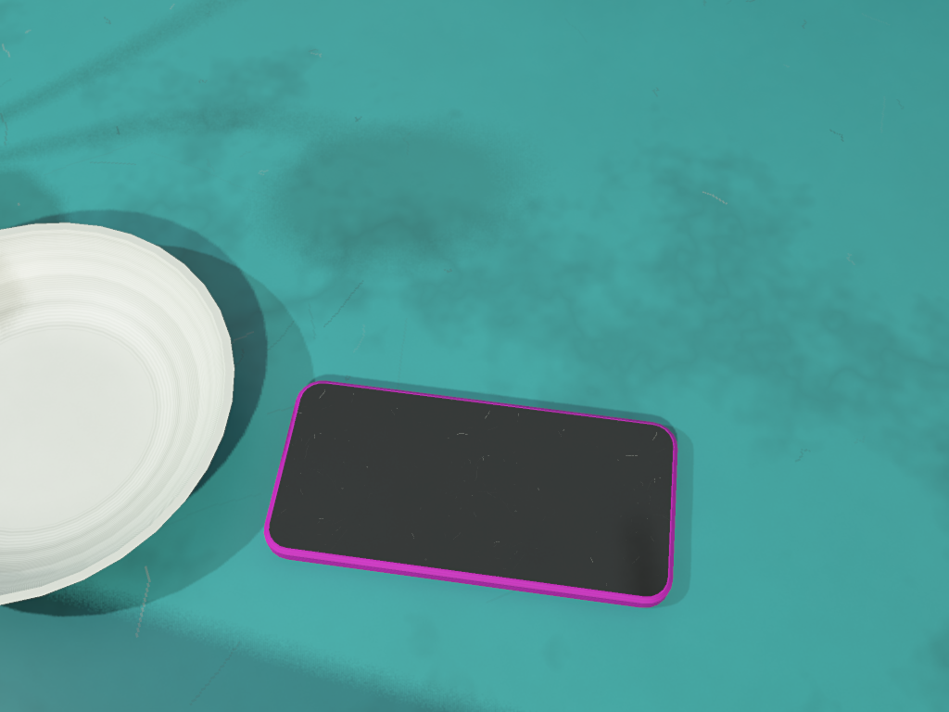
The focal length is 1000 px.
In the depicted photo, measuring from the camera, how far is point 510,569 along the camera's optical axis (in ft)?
1.119

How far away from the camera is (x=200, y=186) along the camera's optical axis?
0.432 metres

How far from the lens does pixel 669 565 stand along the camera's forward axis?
1.124 feet

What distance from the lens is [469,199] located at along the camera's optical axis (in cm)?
43.1

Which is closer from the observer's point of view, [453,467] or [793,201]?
[453,467]

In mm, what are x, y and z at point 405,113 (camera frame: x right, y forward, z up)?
(-31, 455, 110)

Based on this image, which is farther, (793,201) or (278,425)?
(793,201)

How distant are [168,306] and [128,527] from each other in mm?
89

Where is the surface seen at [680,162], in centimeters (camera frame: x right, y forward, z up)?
(9.1, 44.3, 8.5)

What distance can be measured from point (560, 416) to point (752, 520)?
7.8 cm

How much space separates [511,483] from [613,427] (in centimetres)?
4.4

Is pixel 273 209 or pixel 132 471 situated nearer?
pixel 132 471

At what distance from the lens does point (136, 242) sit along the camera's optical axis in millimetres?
384

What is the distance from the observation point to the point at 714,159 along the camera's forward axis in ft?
1.456

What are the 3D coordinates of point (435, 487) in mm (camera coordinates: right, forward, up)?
(-14, 356, -47)

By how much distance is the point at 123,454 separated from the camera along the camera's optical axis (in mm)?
365

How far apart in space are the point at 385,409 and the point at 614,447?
8.5 centimetres

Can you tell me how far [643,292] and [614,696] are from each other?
0.526 ft

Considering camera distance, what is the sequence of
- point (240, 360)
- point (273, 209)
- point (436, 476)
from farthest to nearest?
point (273, 209) → point (240, 360) → point (436, 476)

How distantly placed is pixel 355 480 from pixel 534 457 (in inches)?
2.54

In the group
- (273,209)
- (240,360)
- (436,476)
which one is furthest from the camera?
(273,209)

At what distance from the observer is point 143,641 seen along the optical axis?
336 millimetres

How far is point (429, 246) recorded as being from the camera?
0.418m
